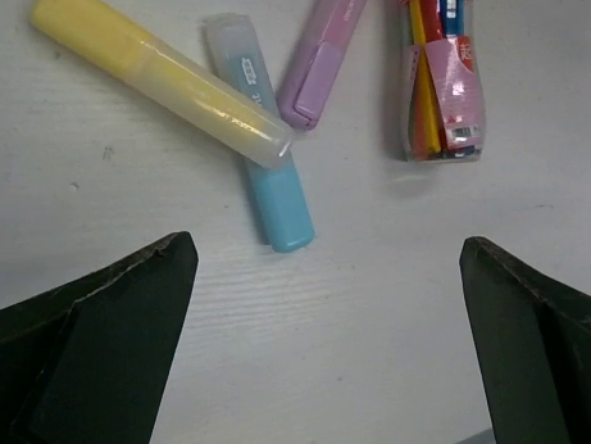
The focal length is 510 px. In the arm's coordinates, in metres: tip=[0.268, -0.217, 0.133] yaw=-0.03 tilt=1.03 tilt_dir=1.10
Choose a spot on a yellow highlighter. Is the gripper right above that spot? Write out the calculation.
Yellow highlighter: at (67, 13)
Spot straight below the gripper: (197, 223)
Error right in the picture ≈ -0.058 m
Error up in the picture ≈ 0.084 m
Picture right, in the arm's axes = (cos(yaw), sin(yaw)) = (cos(-0.03), sin(-0.03)) = (1.000, -0.030)
Picture up, in the arm's axes = (-sin(yaw), cos(yaw)) = (0.030, 1.000)
Move = error right × picture right + error up × picture up = -0.058 × (1.000, -0.030) + 0.084 × (0.030, 1.000) = (-0.055, 0.086) m
New position = tip + move = (0.268, -0.217) + (-0.055, 0.086) = (0.213, -0.131) m
Length of the move = √((-0.055)² + 0.086²) = 0.102 m
Lined up (within 0.02 m)? 0.102 ≥ 0.02, so no
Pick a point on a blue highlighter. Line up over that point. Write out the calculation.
Blue highlighter: at (232, 42)
Spot straight below the gripper: (197, 223)
Error right in the picture ≈ 0.011 m
Error up in the picture ≈ 0.084 m
Picture right, in the arm's axes = (cos(yaw), sin(yaw)) = (cos(-0.03), sin(-0.03)) = (1.000, -0.030)
Picture up, in the arm's axes = (-sin(yaw), cos(yaw)) = (0.030, 1.000)
Move = error right × picture right + error up × picture up = 0.011 × (1.000, -0.030) + 0.084 × (0.030, 1.000) = (0.014, 0.084) m
New position = tip + move = (0.268, -0.217) + (0.014, 0.084) = (0.282, -0.133) m
Length of the move = √(0.014² + 0.084²) = 0.085 m
Lined up already (within 0.02 m)? 0.085 ≥ 0.02, so no
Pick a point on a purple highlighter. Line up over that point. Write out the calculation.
Purple highlighter: at (323, 42)
Spot straight below the gripper: (197, 223)
Error right in the picture ≈ 0.059 m
Error up in the picture ≈ 0.092 m
Picture right, in the arm's axes = (cos(yaw), sin(yaw)) = (cos(-0.03), sin(-0.03)) = (1.000, -0.030)
Picture up, in the arm's axes = (-sin(yaw), cos(yaw)) = (0.030, 1.000)
Move = error right × picture right + error up × picture up = 0.059 × (1.000, -0.030) + 0.092 × (0.030, 1.000) = (0.062, 0.090) m
New position = tip + move = (0.268, -0.217) + (0.062, 0.090) = (0.330, -0.127) m
Length of the move = √(0.062² + 0.090²) = 0.109 m
Lined up already (within 0.02 m)? 0.109 ≥ 0.02, so no
